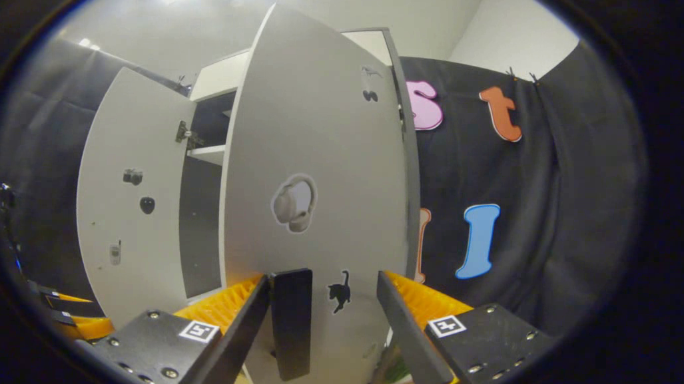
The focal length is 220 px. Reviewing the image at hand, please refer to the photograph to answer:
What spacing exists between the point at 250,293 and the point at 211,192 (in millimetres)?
515

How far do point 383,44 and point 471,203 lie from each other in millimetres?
613

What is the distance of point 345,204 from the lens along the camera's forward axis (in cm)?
21.2

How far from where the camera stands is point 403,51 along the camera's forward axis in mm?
1712

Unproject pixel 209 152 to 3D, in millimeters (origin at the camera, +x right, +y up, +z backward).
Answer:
(-310, 107, -426)

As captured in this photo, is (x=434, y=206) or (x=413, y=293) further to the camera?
(x=434, y=206)

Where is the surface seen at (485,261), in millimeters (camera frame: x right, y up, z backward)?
(545, -293, -637)

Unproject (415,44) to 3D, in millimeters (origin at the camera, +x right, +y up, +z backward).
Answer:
(799, 1659, -1572)

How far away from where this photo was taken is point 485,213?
0.639 m

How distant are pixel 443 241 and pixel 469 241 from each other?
10.6 cm

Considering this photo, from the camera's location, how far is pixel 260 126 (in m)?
0.149

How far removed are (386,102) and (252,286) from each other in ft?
1.033

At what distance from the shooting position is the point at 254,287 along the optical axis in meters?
0.121

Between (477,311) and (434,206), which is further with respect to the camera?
(434,206)

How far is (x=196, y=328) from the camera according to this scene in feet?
0.191

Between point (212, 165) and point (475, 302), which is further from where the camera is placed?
point (475, 302)

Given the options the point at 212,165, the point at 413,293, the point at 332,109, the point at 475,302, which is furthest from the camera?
the point at 475,302

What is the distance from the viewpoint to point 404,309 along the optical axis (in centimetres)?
9.5

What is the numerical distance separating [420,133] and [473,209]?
353mm

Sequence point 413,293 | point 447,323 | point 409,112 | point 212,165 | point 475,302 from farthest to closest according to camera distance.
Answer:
1. point 475,302
2. point 212,165
3. point 409,112
4. point 413,293
5. point 447,323

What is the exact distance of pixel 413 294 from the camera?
114 millimetres

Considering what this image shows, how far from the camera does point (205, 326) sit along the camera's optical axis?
62mm

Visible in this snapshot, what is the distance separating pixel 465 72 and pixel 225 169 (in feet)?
3.229
